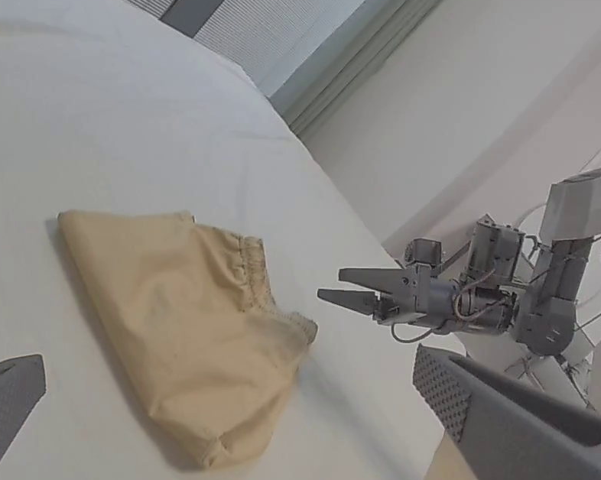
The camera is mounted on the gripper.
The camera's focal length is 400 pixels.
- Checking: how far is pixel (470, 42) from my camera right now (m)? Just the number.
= 1.955
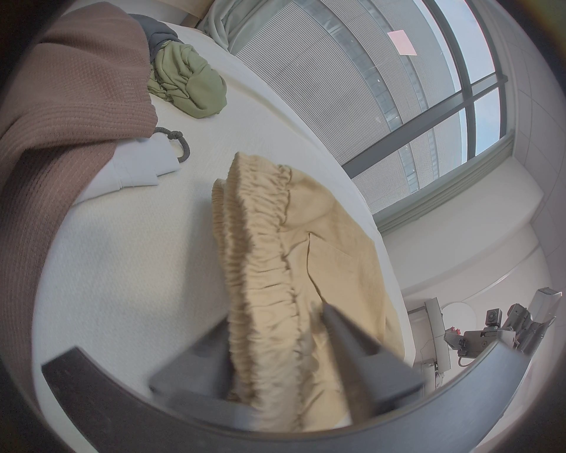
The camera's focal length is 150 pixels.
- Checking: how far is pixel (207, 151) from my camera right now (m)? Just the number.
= 0.123
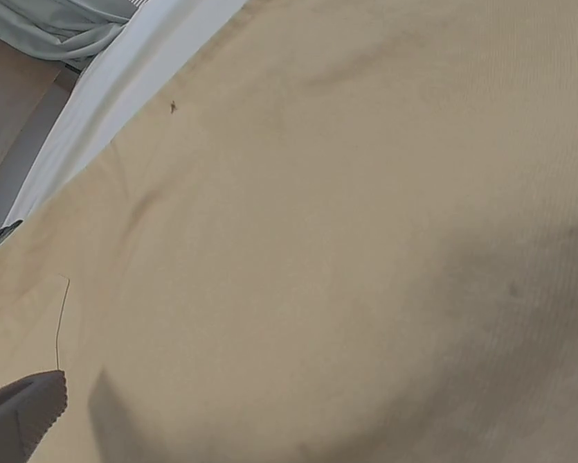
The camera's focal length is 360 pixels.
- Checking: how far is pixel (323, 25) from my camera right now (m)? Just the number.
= 0.139
